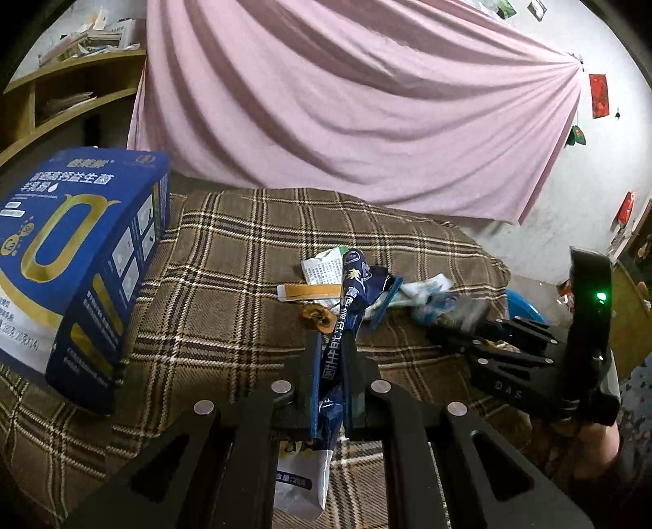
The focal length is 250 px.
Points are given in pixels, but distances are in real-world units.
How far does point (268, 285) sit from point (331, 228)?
0.321 feet

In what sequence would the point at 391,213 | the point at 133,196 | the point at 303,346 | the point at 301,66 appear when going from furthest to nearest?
the point at 301,66 > the point at 391,213 > the point at 303,346 > the point at 133,196

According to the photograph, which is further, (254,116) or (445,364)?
(254,116)

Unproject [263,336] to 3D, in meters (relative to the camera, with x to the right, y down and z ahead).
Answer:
(-0.043, 0.042, 0.161)

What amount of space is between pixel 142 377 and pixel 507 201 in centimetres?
140.2

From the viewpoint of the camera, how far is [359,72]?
59.7 centimetres

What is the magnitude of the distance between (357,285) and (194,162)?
800 mm

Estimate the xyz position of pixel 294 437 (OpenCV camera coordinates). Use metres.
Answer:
(-0.009, 0.047, 0.061)

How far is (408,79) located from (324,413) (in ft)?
3.024

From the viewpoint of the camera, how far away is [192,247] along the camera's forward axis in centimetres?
19.6

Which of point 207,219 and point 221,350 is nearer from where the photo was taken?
point 221,350

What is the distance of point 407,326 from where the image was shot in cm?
21.3

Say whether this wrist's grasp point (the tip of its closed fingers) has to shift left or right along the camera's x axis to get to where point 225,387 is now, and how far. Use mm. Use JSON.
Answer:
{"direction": "left", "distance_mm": 59}

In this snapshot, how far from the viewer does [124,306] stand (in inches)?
4.81

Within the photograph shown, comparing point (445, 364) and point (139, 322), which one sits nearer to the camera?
point (139, 322)

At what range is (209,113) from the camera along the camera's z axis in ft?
1.878

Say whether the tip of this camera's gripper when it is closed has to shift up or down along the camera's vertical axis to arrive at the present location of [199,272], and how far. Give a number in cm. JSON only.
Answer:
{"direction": "up", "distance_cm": 3.6}

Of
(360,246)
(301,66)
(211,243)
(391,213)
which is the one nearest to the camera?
(211,243)

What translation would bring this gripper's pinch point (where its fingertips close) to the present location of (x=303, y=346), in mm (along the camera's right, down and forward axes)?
(-16, 14, 36)

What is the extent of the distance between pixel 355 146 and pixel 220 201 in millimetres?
683

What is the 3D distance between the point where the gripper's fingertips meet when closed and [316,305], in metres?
0.067

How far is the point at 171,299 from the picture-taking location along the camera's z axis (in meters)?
0.153

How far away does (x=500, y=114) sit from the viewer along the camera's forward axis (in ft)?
2.280

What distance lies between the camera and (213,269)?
19.2 cm

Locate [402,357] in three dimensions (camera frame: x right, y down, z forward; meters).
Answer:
(0.059, 0.065, 0.183)

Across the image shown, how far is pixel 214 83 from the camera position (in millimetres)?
520

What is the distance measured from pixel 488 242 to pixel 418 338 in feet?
4.695
